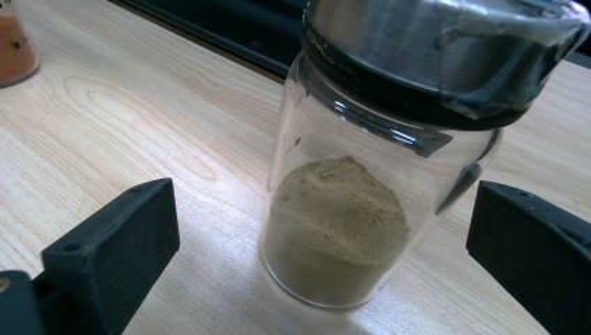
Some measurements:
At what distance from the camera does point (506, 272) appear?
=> 7.8 cm.
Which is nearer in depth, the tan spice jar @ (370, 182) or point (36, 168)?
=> The tan spice jar @ (370, 182) is nearer the lens.
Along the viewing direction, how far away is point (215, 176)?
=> Depth: 15.7 cm.
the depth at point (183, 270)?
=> Looks like 12.0 cm.
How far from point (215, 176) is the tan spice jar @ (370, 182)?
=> Roughly 10.4 cm.
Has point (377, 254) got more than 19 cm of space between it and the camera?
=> no
